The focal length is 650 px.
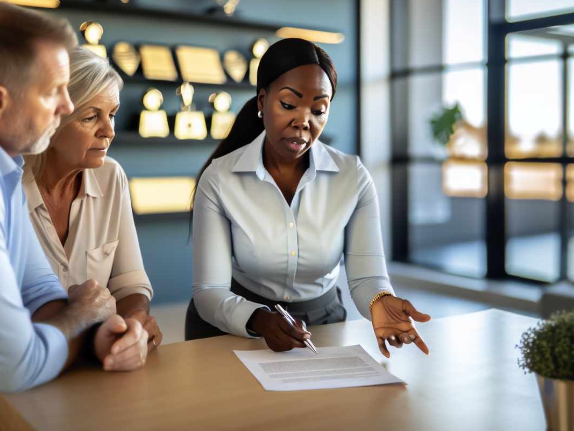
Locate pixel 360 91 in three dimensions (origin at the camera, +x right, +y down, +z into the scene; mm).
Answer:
(678, -1145, 6016)

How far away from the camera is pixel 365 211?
1885 mm

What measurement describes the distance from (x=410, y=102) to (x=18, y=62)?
17.8 feet

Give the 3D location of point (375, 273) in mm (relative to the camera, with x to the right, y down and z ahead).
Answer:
(241, 156, 1773)

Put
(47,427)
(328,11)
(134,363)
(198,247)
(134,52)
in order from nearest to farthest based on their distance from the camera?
(47,427) → (134,363) → (198,247) → (134,52) → (328,11)

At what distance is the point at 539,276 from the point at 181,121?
123 inches

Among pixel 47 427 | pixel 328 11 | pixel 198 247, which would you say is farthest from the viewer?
pixel 328 11

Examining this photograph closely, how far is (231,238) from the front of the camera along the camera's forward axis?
1.88 meters

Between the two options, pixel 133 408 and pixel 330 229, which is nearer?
pixel 133 408

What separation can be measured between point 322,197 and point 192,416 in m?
0.95

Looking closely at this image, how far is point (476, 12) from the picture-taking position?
562 cm

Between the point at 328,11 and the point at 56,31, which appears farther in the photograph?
the point at 328,11

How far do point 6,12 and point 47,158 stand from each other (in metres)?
0.74

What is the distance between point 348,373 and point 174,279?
393cm

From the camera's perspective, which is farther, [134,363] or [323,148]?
[323,148]

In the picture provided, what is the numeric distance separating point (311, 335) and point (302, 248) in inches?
14.1

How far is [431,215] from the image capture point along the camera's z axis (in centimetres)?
625

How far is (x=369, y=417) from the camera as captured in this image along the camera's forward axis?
3.43 feet

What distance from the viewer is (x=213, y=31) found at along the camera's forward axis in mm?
5035

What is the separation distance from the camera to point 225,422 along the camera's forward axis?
103 centimetres

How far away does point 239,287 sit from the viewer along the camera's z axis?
198 centimetres

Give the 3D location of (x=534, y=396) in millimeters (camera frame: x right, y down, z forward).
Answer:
(434, 316, 1150)

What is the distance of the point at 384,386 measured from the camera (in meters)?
1.19
